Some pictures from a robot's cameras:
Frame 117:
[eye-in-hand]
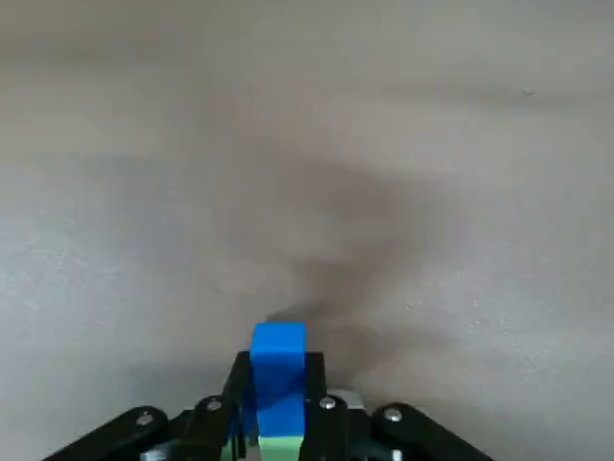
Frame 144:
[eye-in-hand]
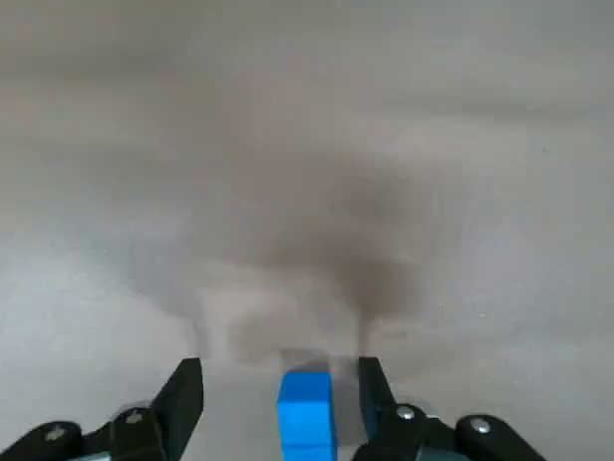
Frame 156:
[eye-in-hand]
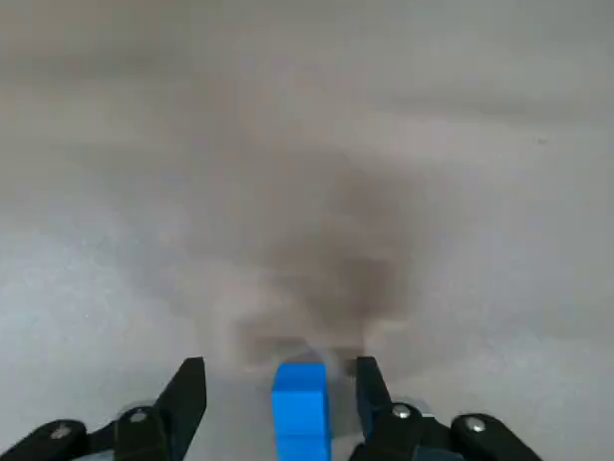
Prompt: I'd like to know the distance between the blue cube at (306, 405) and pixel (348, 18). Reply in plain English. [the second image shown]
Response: The estimated distance from pixel (348, 18) to the blue cube at (306, 405) is 13.5 cm.

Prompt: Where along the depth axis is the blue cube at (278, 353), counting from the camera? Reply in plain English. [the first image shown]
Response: The depth of the blue cube at (278, 353) is 13.4 cm.

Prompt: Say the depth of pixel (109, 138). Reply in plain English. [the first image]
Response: The distance between the lens and pixel (109, 138) is 14.6 cm.

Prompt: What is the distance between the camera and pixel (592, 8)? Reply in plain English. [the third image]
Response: Pixel (592, 8) lies at roughly 12.0 cm from the camera.

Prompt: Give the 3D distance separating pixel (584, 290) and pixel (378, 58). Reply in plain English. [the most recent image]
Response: As the crow flies, pixel (584, 290) to pixel (378, 58) is 11.1 cm.

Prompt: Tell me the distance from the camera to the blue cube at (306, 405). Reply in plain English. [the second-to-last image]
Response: The scene depth at the blue cube at (306, 405) is 13.9 cm.

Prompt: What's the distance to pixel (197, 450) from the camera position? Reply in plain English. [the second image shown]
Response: The estimated depth of pixel (197, 450) from the camera is 17.6 cm.

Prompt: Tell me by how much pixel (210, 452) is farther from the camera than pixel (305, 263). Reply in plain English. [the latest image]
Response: The front-to-back separation from pixel (305, 263) back to pixel (210, 452) is 2.5 cm.

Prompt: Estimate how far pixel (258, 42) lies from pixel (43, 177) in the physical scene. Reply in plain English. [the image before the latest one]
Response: The straight-line distance between pixel (43, 177) and pixel (258, 42) is 10.2 cm.

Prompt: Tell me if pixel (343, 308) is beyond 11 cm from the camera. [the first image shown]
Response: Yes

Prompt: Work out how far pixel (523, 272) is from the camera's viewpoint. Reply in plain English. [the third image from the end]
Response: The distance from the camera to pixel (523, 272) is 14.1 cm.

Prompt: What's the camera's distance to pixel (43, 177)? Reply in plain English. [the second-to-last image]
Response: Relative to the camera, pixel (43, 177) sits at a depth of 15.4 cm.

